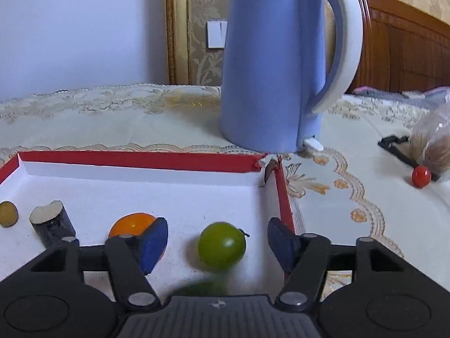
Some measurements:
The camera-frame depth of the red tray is 256mm.
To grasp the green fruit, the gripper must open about 33mm.
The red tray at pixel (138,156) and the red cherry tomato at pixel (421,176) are 332mm apart.
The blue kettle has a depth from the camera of 267mm.
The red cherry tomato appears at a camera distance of 244mm.
